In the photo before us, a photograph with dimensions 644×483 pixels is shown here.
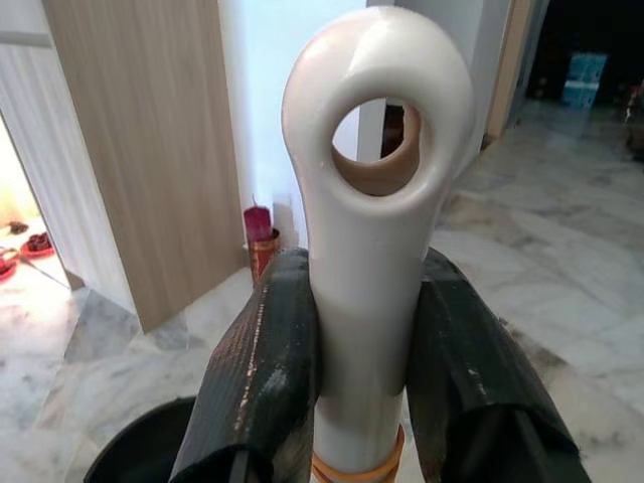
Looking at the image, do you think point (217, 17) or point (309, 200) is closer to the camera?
point (309, 200)

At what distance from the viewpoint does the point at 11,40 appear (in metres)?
0.854

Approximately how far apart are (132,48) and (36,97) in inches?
9.35

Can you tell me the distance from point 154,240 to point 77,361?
0.366 meters

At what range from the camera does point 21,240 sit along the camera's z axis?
4.940ft

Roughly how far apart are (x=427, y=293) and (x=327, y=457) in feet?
0.159

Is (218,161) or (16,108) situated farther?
(218,161)

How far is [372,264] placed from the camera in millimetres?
64

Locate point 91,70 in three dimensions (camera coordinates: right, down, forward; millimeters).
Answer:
(-494, -354, 844)

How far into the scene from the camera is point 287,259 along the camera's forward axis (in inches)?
3.15

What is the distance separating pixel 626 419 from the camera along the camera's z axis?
940 millimetres

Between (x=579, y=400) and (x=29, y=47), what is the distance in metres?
1.459

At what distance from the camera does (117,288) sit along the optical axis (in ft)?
3.609

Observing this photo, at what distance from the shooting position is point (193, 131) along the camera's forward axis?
109.2 cm

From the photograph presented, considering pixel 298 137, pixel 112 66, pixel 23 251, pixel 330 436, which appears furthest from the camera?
pixel 23 251

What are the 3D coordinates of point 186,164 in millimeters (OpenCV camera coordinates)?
(-381, -206, 1102)

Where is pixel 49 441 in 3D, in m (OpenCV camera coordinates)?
(-0.602, 0.437, 0.877)

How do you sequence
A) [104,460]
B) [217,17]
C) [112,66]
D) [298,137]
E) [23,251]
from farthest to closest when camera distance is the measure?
[23,251]
[217,17]
[112,66]
[104,460]
[298,137]

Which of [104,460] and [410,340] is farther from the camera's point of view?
[104,460]

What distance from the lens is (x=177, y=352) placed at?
3.550 ft

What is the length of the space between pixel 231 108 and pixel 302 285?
1207mm

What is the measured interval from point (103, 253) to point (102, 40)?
510 mm

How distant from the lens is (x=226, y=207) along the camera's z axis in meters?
1.276
